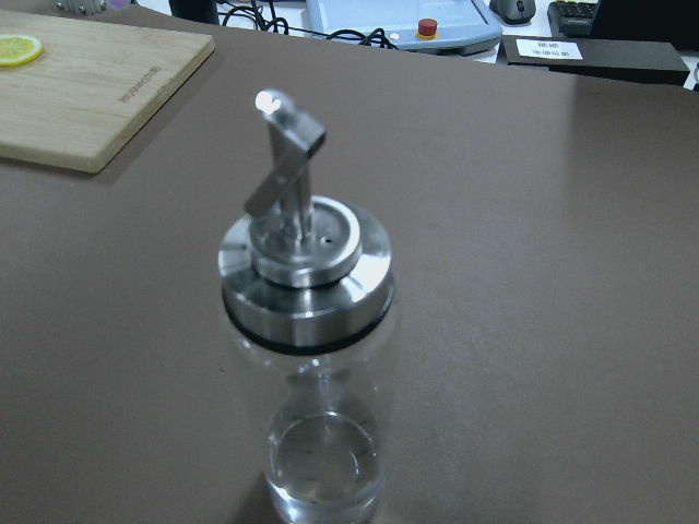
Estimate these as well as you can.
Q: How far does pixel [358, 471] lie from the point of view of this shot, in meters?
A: Its depth is about 0.202m.
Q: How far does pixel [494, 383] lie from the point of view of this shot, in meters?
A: Its depth is about 0.300m.
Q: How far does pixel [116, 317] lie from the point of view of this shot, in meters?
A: Its depth is about 0.330m.
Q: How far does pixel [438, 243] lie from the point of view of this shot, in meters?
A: Its depth is about 0.377m.
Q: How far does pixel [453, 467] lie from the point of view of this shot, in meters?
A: Its depth is about 0.267m.
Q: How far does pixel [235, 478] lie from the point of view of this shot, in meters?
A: Its depth is about 0.262m.
